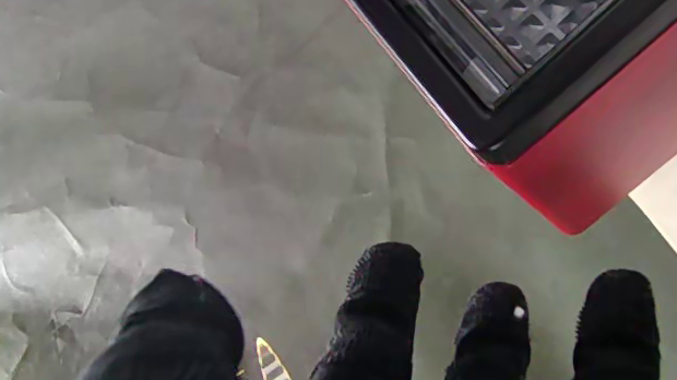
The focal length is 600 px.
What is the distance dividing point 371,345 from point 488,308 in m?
0.032

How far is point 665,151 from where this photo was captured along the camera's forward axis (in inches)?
12.38

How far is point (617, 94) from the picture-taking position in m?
0.222

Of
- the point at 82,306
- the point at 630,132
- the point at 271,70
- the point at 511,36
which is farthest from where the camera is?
the point at 82,306

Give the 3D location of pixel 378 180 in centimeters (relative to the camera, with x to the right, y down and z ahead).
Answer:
(5.1, -1.1, 71.9)

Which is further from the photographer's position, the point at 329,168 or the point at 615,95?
the point at 329,168

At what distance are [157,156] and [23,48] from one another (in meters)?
0.303

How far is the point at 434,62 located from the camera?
0.234m

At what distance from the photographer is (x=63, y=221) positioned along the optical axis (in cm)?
91.0

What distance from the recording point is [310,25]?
2.548 feet

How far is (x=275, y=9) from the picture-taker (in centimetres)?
80.1

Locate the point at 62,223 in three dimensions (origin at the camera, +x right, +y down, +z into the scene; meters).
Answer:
(-0.374, 0.047, 0.909)

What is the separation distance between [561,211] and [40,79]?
0.872 m

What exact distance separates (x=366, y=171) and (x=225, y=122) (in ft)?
0.690

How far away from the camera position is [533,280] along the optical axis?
0.621 meters

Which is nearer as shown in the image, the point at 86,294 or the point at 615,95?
the point at 615,95

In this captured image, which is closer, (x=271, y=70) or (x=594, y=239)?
(x=594, y=239)

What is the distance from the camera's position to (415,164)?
0.700 metres

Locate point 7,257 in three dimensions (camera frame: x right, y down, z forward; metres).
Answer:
(-0.463, 0.097, 0.946)

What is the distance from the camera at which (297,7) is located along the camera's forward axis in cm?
78.7

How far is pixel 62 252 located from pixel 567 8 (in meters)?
0.761

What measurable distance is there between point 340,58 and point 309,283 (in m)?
0.279

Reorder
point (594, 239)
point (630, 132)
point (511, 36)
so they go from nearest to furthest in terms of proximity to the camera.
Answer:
point (630, 132) < point (511, 36) < point (594, 239)
